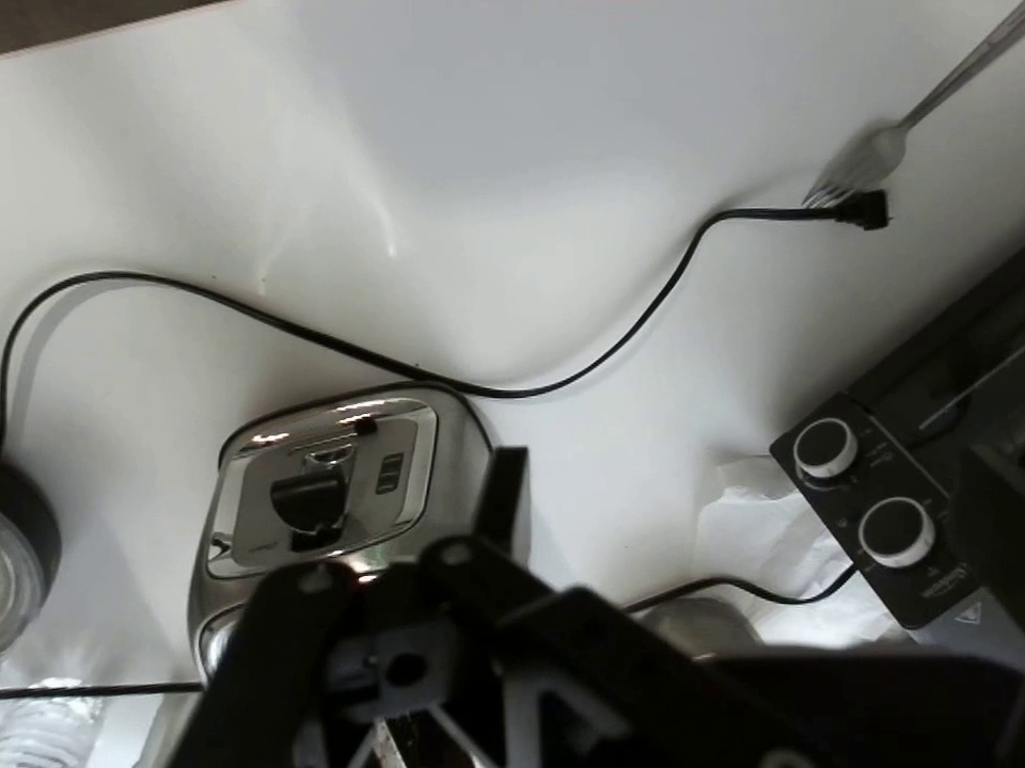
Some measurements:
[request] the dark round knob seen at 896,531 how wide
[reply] 0.044 metres
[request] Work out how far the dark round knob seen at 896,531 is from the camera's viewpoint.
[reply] 0.498 metres
